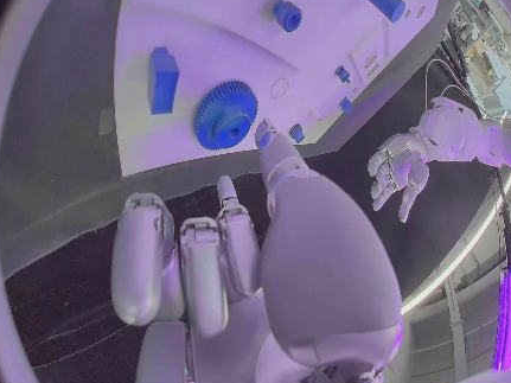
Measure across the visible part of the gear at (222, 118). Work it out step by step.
Actual size ≈ 5.7 cm
Edges: (199, 142), (250, 91)
Size in pixels = √((250 − 199)² + (142 − 91)²) = 72 px
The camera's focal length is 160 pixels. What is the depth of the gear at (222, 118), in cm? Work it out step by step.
Depth = focal length × actual size / size in pixels = 160 × 5.7 / 72 = 12.7 cm
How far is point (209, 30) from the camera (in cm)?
7.0
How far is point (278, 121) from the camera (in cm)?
21.0
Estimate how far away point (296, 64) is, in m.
0.126
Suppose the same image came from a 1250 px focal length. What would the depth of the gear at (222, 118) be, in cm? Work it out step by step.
Depth = focal length × actual size / size in pixels = 1250 × 5.7 / 72 = 99.0 cm
